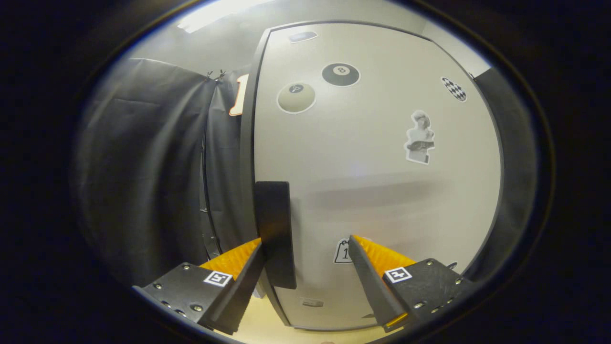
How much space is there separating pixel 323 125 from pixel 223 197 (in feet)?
1.973

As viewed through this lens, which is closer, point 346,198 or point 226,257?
point 226,257

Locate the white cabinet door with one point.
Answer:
(382,191)

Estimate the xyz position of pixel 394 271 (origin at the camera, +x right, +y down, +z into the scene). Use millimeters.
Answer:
(52, 66, 70)

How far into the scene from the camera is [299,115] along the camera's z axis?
14.6 cm

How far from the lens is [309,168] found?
0.145m

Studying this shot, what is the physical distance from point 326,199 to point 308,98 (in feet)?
0.390

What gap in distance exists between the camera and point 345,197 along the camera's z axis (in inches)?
5.49

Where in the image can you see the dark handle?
(274, 229)

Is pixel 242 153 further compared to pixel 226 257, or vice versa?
pixel 242 153

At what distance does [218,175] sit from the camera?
0.585 metres

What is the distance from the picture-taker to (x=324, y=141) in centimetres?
14.2

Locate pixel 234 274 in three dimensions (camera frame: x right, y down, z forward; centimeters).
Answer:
(-5.0, 7.4, 7.7)

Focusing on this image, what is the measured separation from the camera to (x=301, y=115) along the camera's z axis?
0.146m

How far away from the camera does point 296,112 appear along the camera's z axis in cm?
14.7

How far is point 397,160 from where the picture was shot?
0.131 meters

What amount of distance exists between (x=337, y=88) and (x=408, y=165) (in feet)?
0.382

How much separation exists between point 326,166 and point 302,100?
0.280 ft
